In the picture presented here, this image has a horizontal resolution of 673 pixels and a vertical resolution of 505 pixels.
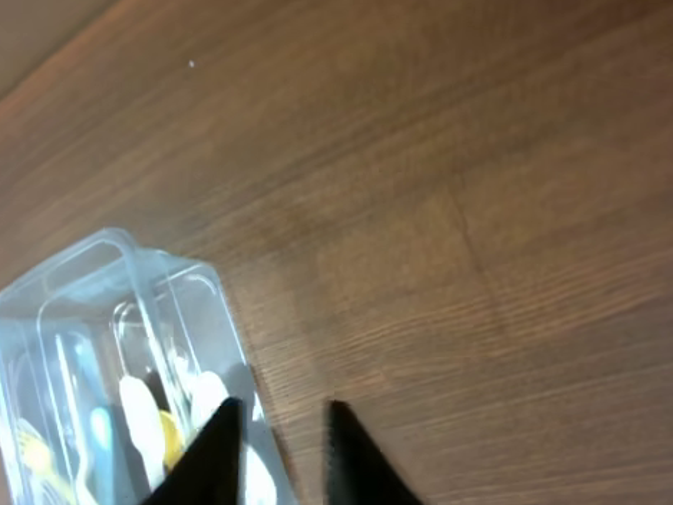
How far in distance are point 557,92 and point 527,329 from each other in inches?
5.30

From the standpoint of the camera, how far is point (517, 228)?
27.7cm

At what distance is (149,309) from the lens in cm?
35.3

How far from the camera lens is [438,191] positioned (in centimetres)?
29.3

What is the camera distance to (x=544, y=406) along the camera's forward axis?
0.266m

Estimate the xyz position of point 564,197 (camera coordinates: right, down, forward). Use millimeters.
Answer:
(125, -31, 271)

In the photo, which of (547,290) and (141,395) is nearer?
(547,290)

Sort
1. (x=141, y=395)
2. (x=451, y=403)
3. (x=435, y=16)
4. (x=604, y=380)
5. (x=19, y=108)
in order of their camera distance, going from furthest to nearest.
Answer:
(x=19, y=108), (x=141, y=395), (x=435, y=16), (x=451, y=403), (x=604, y=380)

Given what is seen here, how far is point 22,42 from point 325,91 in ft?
0.956

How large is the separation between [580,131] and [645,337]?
0.374ft

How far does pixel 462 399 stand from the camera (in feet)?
0.915

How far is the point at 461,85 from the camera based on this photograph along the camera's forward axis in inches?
11.57

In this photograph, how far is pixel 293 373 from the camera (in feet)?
1.026

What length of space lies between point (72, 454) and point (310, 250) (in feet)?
0.890

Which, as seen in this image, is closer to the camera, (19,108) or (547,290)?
(547,290)

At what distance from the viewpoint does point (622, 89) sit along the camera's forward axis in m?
0.267

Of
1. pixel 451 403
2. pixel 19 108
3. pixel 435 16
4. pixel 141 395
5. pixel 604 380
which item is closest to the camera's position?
pixel 604 380

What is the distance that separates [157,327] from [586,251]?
0.957 feet

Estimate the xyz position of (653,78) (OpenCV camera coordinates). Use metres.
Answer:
(0.166, -0.092, 0.263)

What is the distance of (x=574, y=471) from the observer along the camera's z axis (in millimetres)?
259

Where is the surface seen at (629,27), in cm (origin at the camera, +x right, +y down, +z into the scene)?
(15.7, -12.2, 26.8)

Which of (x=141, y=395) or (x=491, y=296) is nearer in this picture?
(x=491, y=296)

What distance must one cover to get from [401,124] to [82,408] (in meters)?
0.337
